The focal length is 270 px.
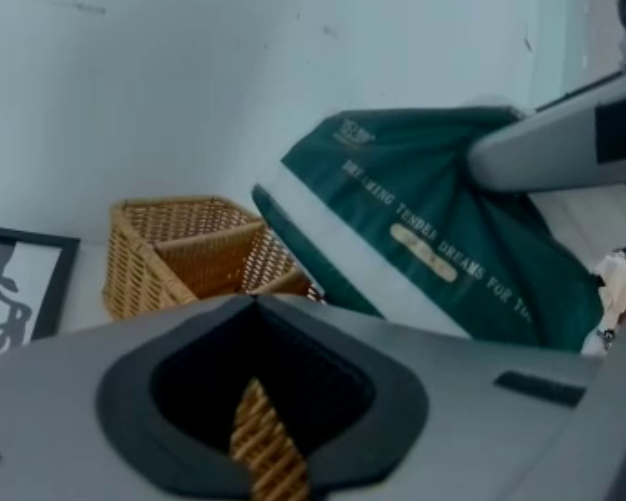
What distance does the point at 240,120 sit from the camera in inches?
10.44

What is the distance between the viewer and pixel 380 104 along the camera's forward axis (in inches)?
14.59

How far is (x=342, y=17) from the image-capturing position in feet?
0.873

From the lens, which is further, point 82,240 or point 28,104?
point 82,240

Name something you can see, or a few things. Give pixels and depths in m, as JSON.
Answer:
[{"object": "wicker basket", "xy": [185, 255], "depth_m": 0.185}]

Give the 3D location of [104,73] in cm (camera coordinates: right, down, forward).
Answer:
(-18.6, -15.1, 16.3)

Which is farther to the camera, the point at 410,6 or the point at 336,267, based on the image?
the point at 410,6

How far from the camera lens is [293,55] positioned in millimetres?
259

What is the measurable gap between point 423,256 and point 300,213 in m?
0.057

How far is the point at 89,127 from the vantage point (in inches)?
7.15

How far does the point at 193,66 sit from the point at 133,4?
0.281 ft

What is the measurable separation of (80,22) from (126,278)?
0.756 feet

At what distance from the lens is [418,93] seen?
0.409m

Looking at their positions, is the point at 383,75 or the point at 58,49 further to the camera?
the point at 383,75

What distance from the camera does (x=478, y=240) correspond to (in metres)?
0.115

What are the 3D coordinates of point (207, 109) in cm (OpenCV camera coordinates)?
(-10.6, -14.1, 23.8)

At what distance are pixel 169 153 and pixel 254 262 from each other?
0.142 meters

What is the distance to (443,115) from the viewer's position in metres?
0.112
